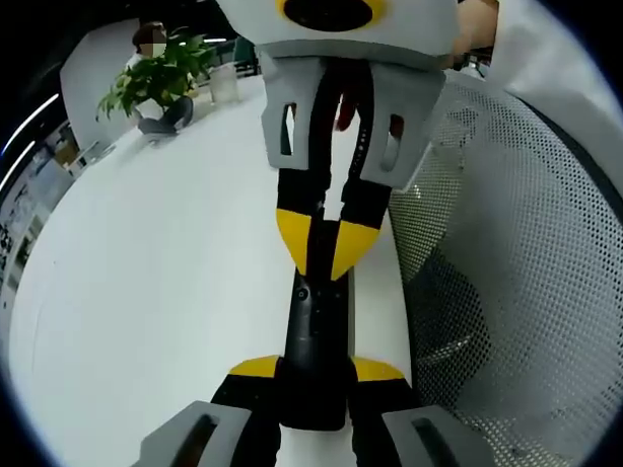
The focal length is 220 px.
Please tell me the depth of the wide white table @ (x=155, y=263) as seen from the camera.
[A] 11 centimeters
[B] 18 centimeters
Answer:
[B] 18 centimeters
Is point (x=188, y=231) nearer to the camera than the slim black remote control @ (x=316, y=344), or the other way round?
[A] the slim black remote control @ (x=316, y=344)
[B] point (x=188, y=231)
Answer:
[A] the slim black remote control @ (x=316, y=344)
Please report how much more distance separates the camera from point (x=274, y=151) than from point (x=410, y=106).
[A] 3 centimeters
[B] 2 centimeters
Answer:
[A] 3 centimeters
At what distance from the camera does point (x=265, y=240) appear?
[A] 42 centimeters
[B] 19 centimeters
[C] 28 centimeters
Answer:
[B] 19 centimeters
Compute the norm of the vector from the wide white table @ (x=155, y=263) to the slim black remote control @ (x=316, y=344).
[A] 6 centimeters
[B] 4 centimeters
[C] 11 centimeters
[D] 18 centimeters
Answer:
[D] 18 centimeters
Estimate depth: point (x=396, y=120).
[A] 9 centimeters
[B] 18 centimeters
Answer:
[A] 9 centimeters
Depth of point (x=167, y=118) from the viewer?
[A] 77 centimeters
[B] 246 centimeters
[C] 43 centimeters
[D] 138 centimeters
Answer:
[C] 43 centimeters
